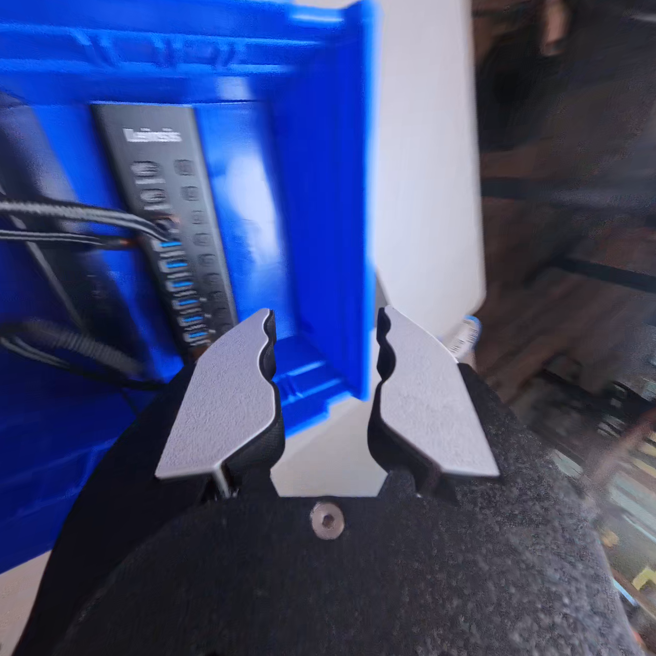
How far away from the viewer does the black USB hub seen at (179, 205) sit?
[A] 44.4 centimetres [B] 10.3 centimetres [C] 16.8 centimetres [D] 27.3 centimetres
[C] 16.8 centimetres
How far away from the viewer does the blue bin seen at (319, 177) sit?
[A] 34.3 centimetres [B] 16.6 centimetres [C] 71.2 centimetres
[B] 16.6 centimetres
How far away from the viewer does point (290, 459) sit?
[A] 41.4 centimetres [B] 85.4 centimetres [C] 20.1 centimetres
[A] 41.4 centimetres
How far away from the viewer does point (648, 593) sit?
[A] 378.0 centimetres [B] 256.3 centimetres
[A] 378.0 centimetres
